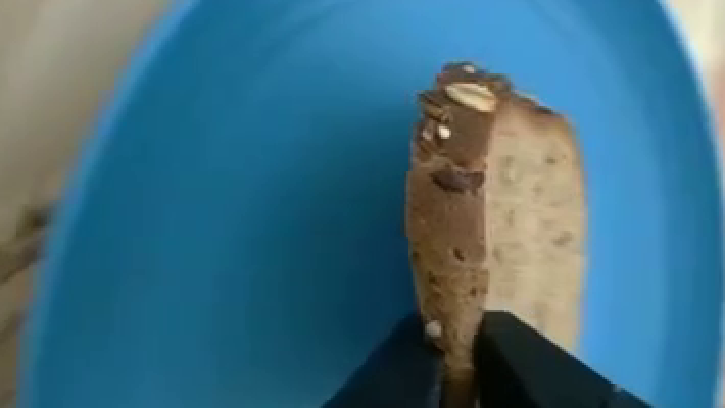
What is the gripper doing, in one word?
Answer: Grasping
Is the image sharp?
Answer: No, it is soft and somewhat blurry, especially around the edges.
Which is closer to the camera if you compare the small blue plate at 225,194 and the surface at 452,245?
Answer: the surface at 452,245
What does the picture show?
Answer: A dark gripper is at a seeded piece of bread over a blue plate or shallow bowl.
